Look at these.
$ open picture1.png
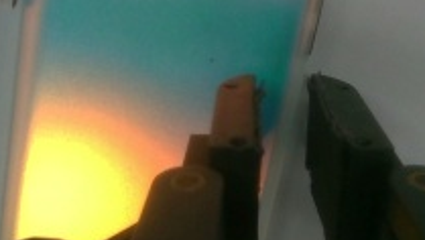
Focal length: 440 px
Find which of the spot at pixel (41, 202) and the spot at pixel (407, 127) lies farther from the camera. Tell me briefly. The spot at pixel (41, 202), by depth.
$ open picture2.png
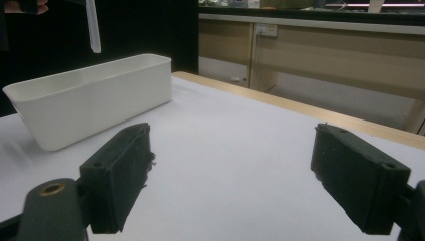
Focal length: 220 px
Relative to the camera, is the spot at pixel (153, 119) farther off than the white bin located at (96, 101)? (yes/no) yes
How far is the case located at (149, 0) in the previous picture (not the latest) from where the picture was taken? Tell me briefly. The case located at (149, 0) in the previous picture (not the latest) sits about 4.5 inches away.
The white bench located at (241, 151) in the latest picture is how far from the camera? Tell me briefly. I'd estimate 13.3 inches.
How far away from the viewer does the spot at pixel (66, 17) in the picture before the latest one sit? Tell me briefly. It's 4.7 inches away.
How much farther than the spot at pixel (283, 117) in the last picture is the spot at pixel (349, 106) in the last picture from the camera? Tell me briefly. The spot at pixel (349, 106) in the last picture is 55.4 inches farther back.
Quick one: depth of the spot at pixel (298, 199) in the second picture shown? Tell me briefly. I'd say 10.2 inches.
